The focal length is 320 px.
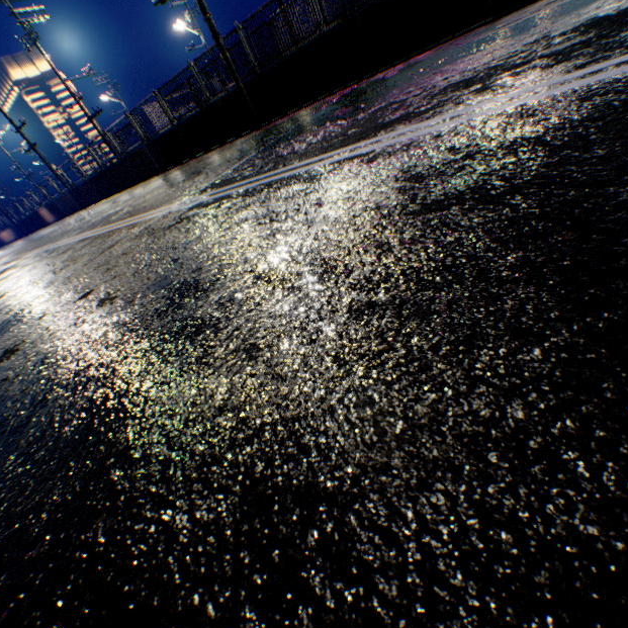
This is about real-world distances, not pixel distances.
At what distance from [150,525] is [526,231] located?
1.36 meters

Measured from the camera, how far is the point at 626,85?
63.6 inches

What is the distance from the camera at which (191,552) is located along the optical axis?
677mm

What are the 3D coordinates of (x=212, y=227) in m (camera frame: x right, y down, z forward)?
(-0.90, -0.77, 2.89)

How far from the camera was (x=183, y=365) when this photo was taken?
1.27m

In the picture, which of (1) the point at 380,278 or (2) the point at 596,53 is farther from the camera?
(2) the point at 596,53

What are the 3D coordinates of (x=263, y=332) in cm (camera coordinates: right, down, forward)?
(-19, 7, 122)

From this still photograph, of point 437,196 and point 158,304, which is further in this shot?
point 158,304

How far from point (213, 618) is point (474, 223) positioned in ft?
4.37

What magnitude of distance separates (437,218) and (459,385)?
861mm

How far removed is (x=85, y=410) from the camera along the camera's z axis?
51.8 inches

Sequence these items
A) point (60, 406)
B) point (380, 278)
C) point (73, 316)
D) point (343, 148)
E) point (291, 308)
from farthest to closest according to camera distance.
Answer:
point (343, 148) → point (73, 316) → point (60, 406) → point (291, 308) → point (380, 278)

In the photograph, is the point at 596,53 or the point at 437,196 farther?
the point at 596,53

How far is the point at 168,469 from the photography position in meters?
0.88

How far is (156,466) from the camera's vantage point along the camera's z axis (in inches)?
35.9

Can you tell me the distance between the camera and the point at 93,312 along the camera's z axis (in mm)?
2339

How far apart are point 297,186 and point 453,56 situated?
4.60 m

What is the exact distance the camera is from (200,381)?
1142 millimetres

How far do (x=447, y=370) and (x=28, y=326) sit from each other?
3494 mm

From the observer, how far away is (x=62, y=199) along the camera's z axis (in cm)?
2278

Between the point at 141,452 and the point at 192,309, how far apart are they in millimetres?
813

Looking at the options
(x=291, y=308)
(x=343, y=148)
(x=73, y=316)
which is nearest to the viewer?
(x=291, y=308)

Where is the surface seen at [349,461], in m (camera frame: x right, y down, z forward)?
(0.08, 0.32, 0.69)
